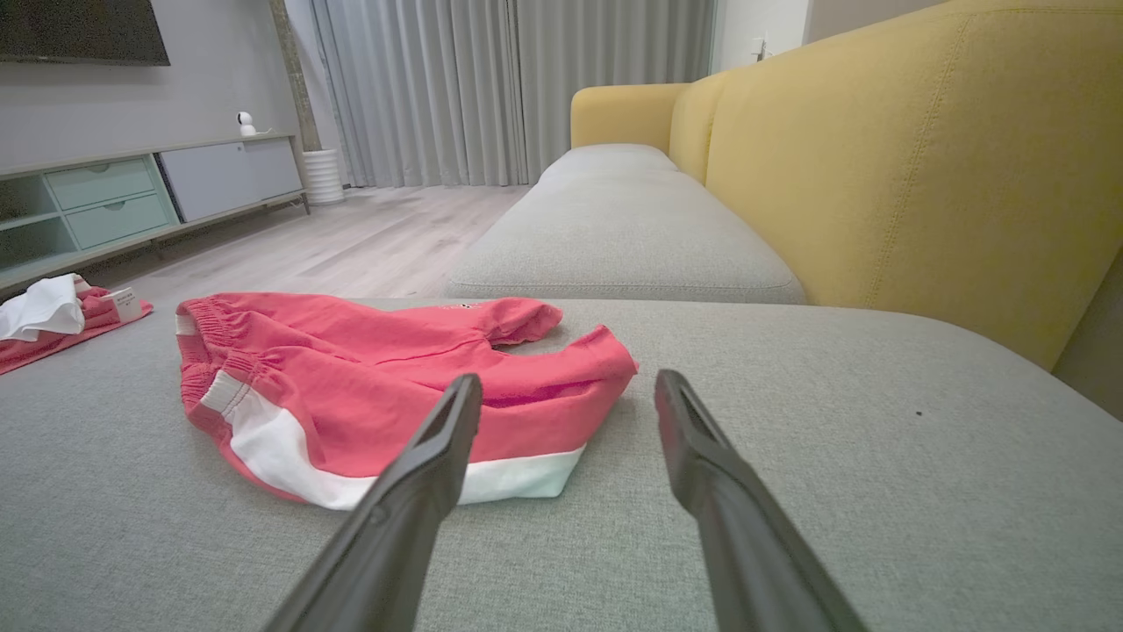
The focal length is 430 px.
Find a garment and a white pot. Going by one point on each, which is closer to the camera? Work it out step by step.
Garment: at (318, 374), depth ≈ 27.2 cm
White pot: at (321, 163), depth ≈ 300.0 cm
Compare the depths: 27.2 < 300.0
Closer: garment
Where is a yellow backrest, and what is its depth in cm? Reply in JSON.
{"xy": [918, 141], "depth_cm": 46.9}
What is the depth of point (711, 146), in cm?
144.6
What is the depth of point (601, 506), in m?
0.214
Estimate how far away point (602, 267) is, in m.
0.633
